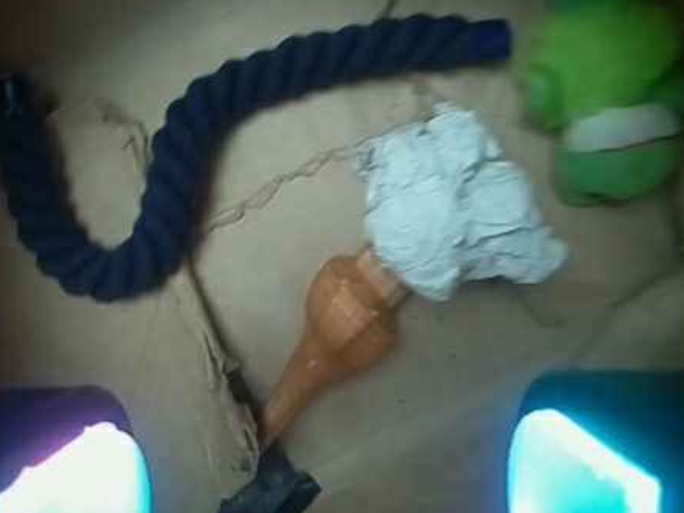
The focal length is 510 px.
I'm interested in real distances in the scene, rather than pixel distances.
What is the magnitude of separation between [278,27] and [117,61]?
59 millimetres

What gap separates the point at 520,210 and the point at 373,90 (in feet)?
0.24

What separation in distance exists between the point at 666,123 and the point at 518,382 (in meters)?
0.09

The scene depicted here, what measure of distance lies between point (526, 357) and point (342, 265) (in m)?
0.07

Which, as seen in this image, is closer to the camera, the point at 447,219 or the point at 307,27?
the point at 447,219

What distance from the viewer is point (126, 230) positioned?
178mm

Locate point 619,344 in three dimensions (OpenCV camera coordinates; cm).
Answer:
(9.2, 2.9, 17.3)

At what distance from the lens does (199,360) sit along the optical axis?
0.582 ft

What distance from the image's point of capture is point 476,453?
176 mm

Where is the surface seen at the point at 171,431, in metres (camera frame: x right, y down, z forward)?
(-0.060, 0.062, 0.177)

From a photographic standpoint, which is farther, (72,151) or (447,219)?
(72,151)

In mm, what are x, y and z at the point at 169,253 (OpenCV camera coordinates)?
(-57, -1, 166)

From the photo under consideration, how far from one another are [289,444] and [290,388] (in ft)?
0.08

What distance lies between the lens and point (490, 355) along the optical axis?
0.18m

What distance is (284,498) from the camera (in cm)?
17.6

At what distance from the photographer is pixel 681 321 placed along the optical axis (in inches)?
6.22

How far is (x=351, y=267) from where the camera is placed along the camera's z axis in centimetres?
16.4

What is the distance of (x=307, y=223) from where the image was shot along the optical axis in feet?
0.60

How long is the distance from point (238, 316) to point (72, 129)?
9.2cm

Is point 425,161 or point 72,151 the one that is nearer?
point 425,161

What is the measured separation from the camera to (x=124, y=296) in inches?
6.72
